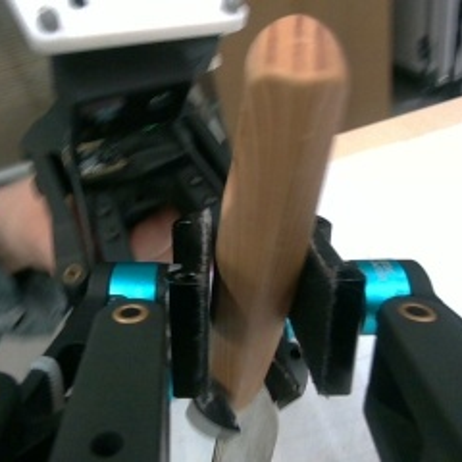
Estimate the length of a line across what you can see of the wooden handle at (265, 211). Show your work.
True size ~ 1.7 cm
Edges: (224, 204), (313, 219)
Apparent size = sqrt((313 - 224)**2 + (219 - 204)**2) = 90 px
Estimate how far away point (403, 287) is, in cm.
8.2
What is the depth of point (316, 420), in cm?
25.7
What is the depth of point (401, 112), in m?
1.917
